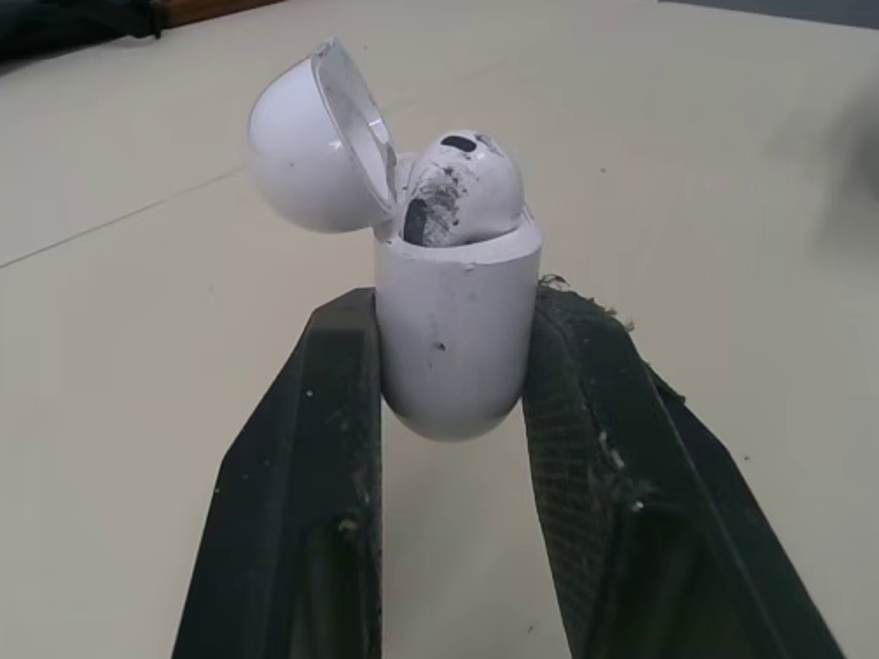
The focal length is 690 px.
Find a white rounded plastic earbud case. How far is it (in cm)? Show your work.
Position in the image: (455, 289)
Endpoints: (312, 54), (518, 395)
Size in pixels = √((518 - 312)² + (395 - 54)²) = 398 px
True size ≈ 4.8 cm
Depth = focal length × true size / size in pixels = 690 × 4.8 / 398 = 8.3 cm
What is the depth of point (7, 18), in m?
0.444
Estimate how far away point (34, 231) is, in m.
0.281
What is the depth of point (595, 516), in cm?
6.4
